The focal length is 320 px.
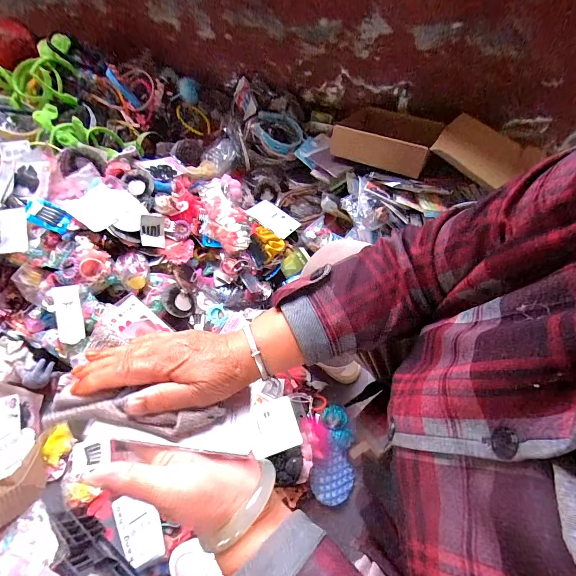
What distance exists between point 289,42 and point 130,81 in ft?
1.807

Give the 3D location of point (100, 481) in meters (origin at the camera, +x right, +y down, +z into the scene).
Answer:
(-0.126, 0.130, 0.214)

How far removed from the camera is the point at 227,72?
1299 millimetres

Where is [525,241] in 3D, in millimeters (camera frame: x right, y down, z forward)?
(152, -30, 203)

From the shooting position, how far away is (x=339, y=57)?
1111mm

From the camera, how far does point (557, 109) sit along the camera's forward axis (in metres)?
1.082

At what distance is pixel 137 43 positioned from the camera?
1.304m

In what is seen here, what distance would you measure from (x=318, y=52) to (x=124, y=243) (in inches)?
36.92

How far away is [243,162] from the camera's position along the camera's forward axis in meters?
1.086

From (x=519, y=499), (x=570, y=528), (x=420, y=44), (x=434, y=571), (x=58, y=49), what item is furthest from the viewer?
(x=420, y=44)

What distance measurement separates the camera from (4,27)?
1.204m

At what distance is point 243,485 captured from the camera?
0.829 ft

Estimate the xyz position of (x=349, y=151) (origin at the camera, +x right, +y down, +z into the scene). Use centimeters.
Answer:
(18.2, -40.0, 93.0)

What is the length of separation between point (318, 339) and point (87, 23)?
65.39 inches

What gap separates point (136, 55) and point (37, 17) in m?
0.335

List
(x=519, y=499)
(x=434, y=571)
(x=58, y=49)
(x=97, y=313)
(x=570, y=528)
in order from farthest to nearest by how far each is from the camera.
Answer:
(x=58, y=49), (x=97, y=313), (x=434, y=571), (x=519, y=499), (x=570, y=528)

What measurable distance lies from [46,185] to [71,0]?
2.992ft

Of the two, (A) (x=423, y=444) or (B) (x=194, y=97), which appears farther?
(B) (x=194, y=97)

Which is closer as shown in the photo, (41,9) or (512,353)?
(512,353)

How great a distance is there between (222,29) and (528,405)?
4.754 ft

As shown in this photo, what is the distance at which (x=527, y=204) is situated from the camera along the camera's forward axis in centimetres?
21.9

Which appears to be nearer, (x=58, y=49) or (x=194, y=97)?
(x=58, y=49)

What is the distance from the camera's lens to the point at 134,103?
1060mm
